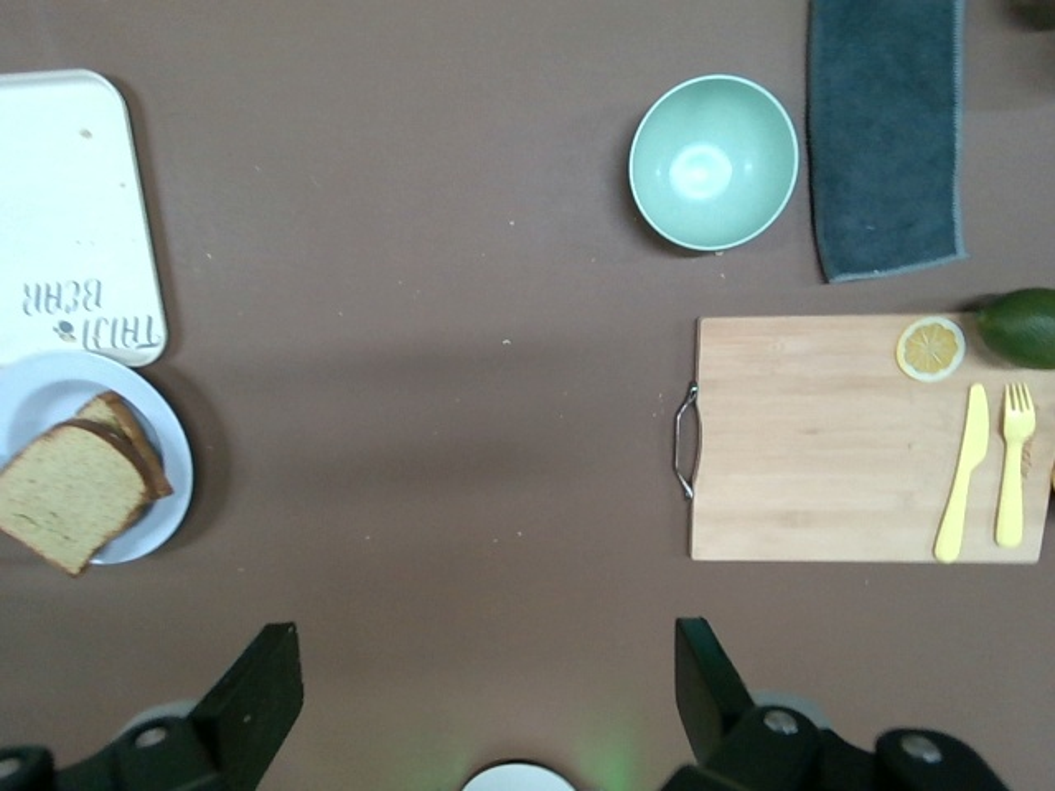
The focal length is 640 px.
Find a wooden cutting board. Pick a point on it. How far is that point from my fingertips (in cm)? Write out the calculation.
Where the fingertips would meet: pixel (489, 630), depth ≈ 16.4 cm
Wooden cutting board: pixel (829, 452), depth ≈ 59.4 cm
Ahead = object depth - fingertip depth = 59.4 - 16.4 = 43.0 cm
Right of the fingertips ≈ 29.0 cm
Down from the fingertips ≈ -0.9 cm
Distance = √(ahead² + right² + down²) = √(43.0² + 29.0² + (-0.9)²) = 51.9 cm
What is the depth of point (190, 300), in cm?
61.3
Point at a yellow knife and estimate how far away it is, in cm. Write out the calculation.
Pixel: (976, 427)
Edge pixels: (946, 563), (984, 391)
Apparent size = √((984 - 946)² + (563 - 391)²) = 176 px
True size ≈ 16.9 cm
Distance = focal length × true size / apparent size = 640 × 16.9 / 176 = 61.5 cm
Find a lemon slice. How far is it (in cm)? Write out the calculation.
Pixel: (932, 345)
Edge pixels: (897, 349), (965, 349)
Apparent size = 965 - 897 = 68 px
True size ≈ 5.9 cm
Distance = focal length × true size / apparent size = 640 × 5.9 / 68 = 55.5 cm
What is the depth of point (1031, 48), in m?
0.524
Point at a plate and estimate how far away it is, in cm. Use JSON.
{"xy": [45, 388], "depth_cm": 61.7}
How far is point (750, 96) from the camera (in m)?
0.504
